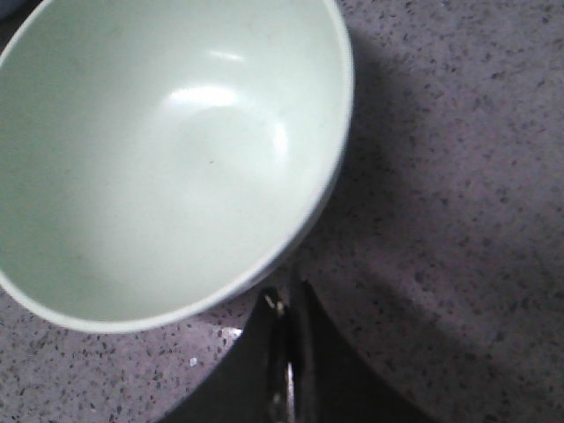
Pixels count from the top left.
Input: What distance separates the spot at (152, 367) from the camera (cm)? Roughly is fine. Leave out the unit.
Output: 17
Input: How far do you reckon the spot at (55, 101) is from the spot at (67, 375) (cm)? Roughly is fine. Leave out the unit.
Output: 11
Input: Hey, which is nearer the camera, the spot at (55, 101) or the spot at (384, 377)?
Output: spot at (384, 377)
Input: Give me the range from the camera to the spot at (52, 105). Answer in cm. Roughly is fine. Leave out the unit.
Output: 17
Input: From where this photo was taken, how far away is the spot at (67, 375) (cm)? Roughly is fine. Leave out the unit.
Output: 18
Input: Need depth of the spot at (382, 273) from the camera. Answer in cm. Roughly is fine. Leave out the unit.
Output: 16
Input: Kindly provide the distance between the spot at (52, 105) and the spot at (152, 367). Answer in cm. Roughly is fine. Leave out the unit.
Output: 11
